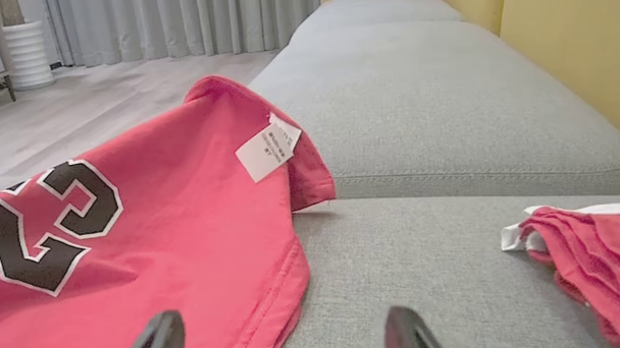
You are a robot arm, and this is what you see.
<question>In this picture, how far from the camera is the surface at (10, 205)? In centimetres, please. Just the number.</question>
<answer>27.8</answer>
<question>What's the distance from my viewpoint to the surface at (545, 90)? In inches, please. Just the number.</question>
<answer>30.0</answer>
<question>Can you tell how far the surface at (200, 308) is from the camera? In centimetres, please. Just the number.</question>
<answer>25.4</answer>
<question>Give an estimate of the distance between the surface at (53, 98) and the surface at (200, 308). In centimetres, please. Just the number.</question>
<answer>298.0</answer>
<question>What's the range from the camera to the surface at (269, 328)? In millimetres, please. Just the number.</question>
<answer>232</answer>
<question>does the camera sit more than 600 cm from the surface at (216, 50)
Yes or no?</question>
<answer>no</answer>
